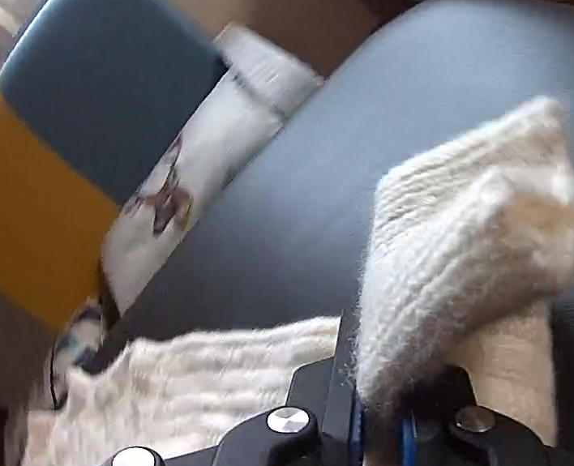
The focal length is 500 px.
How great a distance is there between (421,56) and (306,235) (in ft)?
0.56

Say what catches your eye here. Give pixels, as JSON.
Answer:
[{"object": "cuff", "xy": [478, 222]}]

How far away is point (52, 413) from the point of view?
1.736 feet

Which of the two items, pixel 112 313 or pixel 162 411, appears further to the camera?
pixel 112 313

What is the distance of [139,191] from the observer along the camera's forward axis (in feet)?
3.02

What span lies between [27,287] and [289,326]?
990 mm

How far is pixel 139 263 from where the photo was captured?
2.811ft

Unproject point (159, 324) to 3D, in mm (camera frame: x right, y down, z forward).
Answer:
(-126, 89, 473)

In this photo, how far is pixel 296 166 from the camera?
429mm

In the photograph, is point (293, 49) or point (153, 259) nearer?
point (153, 259)

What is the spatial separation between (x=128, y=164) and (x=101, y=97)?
14.9 cm

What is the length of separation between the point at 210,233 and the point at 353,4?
948 mm

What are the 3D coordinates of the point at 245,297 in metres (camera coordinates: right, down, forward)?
(-0.033, 0.049, 0.381)

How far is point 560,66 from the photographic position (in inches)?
9.92

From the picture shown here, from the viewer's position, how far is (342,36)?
1228mm

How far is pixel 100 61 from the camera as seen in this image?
3.035 ft

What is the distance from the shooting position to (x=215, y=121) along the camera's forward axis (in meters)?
0.83

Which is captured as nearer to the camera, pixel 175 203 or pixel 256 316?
pixel 256 316
